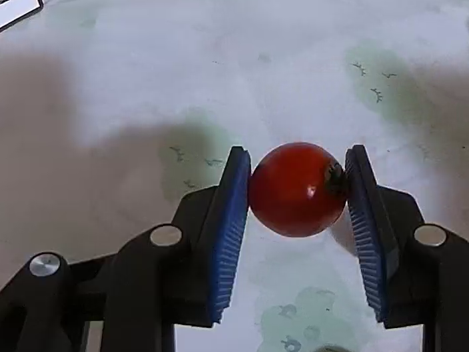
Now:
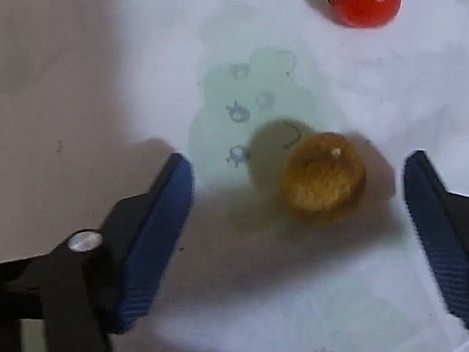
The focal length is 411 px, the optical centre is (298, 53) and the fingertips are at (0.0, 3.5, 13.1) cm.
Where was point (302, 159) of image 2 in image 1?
out of view
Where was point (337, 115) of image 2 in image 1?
[369, 338]
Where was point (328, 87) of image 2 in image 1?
[361, 316]
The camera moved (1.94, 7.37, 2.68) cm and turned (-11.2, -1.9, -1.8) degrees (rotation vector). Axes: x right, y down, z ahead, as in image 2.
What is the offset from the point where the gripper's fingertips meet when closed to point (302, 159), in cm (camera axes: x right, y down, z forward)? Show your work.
Same point in image 1: out of view, so can't triangulate
Depth ≈ 11.1 cm
Right of the camera = (x − centre x) × depth / focal length = (302 − 298) × 11.1 / 411 = 0.1 cm
Down from the camera = (y − centre y) × depth / focal length = (159 − 53) × 11.1 / 411 = 2.9 cm
From the fingertips = (right, down, depth) − fingertips = (0.1, 2.9, 11.1) − (0.0, 3.5, 13.1) = (0.1, -0.6, -2.0) cm
Would the fingertips close on that exact spot? maybe
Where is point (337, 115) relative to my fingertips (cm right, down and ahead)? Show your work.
Same point in image 1: (369, 338)
Lens distortion: too large to triangulate
Depth ≈ 14.0 cm
Right of the camera = (x − centre x) × depth / focal length = (337 − 298) × 14.0 / 411 = 1.3 cm
Down from the camera = (y − centre y) × depth / focal length = (115 − 53) × 14.0 / 411 = 2.1 cm
From the fingertips = (right, down, depth) − fingertips = (1.3, 2.1, 14.0) − (0.0, 3.5, 13.1) = (1.3, -1.4, 0.9) cm
Would the fingertips close on that exact spot? maybe
